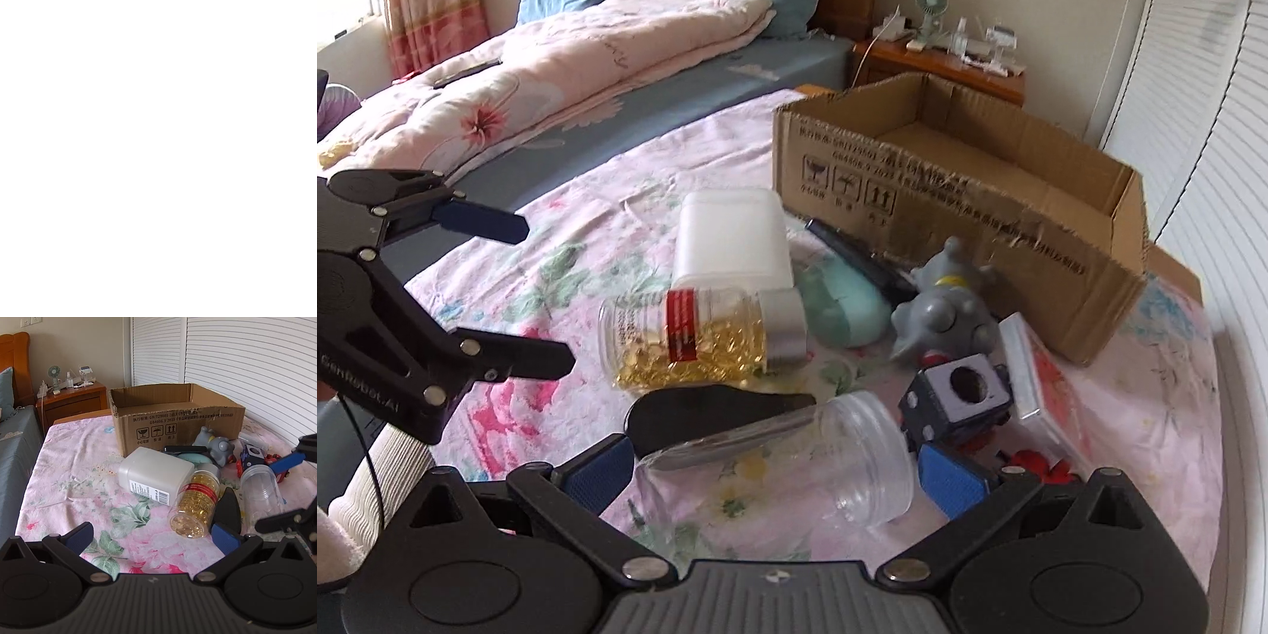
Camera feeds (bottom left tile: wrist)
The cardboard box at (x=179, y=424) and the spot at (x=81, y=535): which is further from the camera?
the cardboard box at (x=179, y=424)
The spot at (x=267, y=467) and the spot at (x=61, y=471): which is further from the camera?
the spot at (x=61, y=471)
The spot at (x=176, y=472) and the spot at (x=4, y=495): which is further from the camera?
the spot at (x=4, y=495)
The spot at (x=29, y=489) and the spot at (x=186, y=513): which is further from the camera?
the spot at (x=29, y=489)
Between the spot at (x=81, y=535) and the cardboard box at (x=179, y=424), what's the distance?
24.0cm
